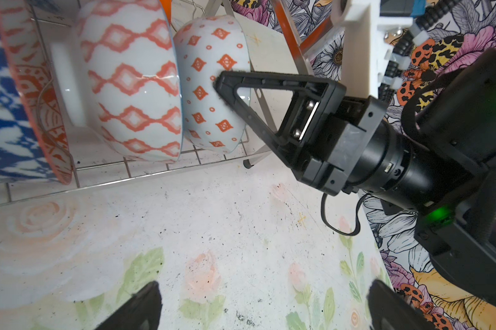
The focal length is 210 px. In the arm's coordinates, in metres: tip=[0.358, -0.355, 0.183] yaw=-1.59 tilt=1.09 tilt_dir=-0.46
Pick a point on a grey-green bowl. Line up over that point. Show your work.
Grey-green bowl: at (209, 90)
Where the gripper would land: (154, 293)
Error right in the image ≈ -0.026 m (measured parallel to the ground, though from here the point appears right of the landing spot)
Error up in the image ≈ 0.126 m
Image right, in the arm's axes = (cos(yaw), sin(yaw)) = (cos(-1.59), sin(-1.59)) = (-0.019, -1.000)
Image up, in the arm's axes = (-sin(yaw), cos(yaw)) = (1.000, -0.019)
Move = error right * image right + error up * image up = -0.026 * (-0.019, -1.000) + 0.126 * (1.000, -0.019) = (0.126, 0.024) m
New position = tip + move = (0.358, -0.355) + (0.126, 0.024) = (0.484, -0.331) m
Length of the move = sqrt(0.126^2 + 0.024^2) = 0.128 m
Already lined up (within 0.02 m)? 0.128 >= 0.02, so no
